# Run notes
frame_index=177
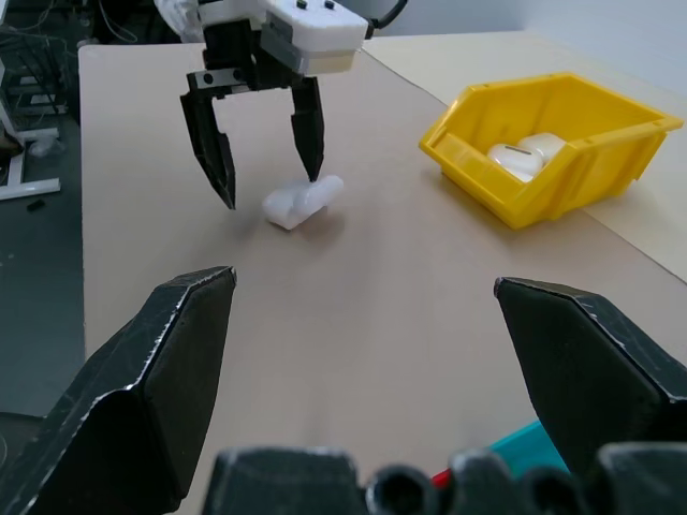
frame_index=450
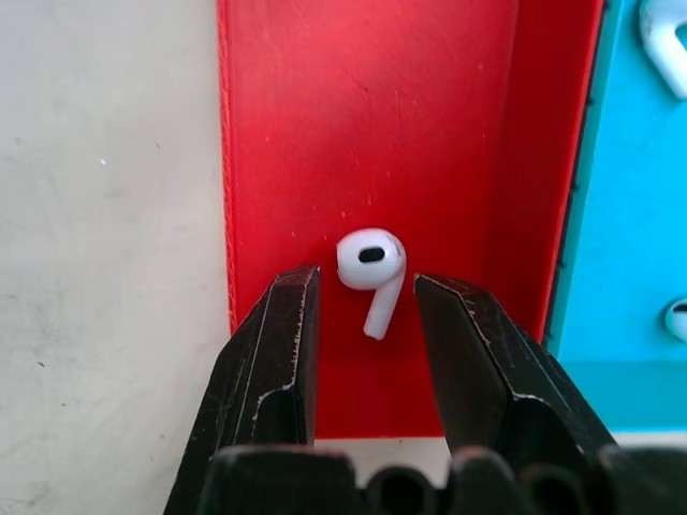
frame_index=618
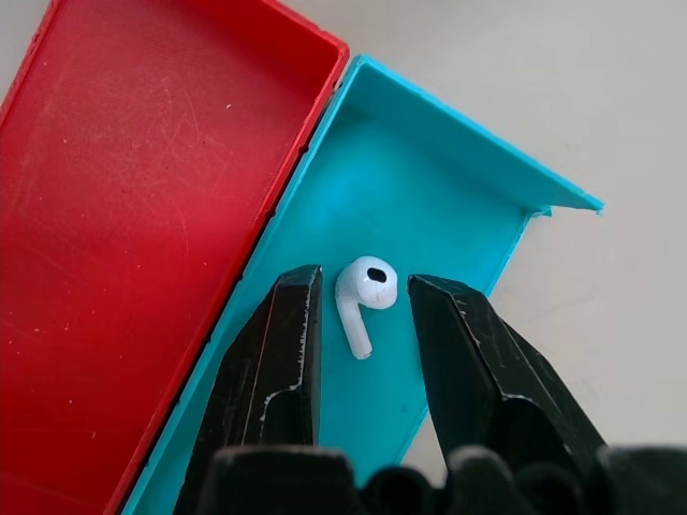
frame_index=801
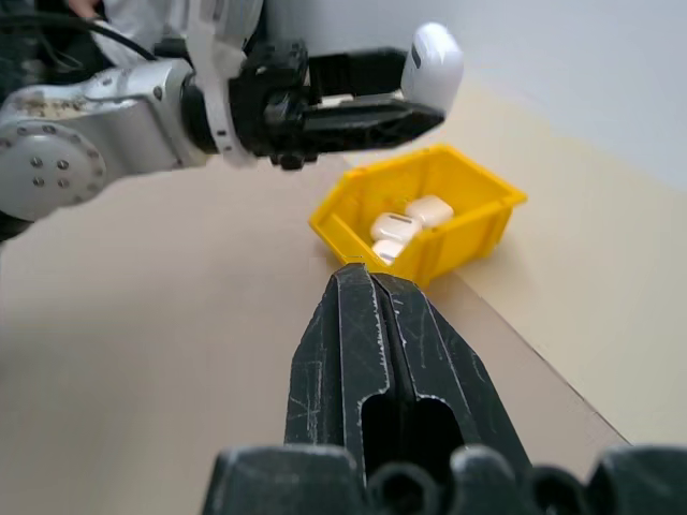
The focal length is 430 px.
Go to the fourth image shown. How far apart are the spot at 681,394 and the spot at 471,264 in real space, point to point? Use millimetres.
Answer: 194 mm
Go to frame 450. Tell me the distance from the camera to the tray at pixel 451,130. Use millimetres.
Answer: 106 mm
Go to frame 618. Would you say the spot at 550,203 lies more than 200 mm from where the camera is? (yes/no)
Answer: No
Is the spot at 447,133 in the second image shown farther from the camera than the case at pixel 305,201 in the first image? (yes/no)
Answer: No
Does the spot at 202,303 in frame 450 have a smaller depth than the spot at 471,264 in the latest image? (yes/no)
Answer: Yes
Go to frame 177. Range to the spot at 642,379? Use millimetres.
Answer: 59 mm
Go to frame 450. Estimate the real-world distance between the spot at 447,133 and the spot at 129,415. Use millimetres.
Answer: 117 mm
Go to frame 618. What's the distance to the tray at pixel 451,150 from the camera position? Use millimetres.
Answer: 119 mm
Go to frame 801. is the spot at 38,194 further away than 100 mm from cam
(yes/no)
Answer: Yes
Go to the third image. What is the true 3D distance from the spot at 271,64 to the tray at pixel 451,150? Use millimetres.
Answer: 55 mm
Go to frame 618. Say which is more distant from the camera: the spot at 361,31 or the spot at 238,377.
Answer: The spot at 361,31
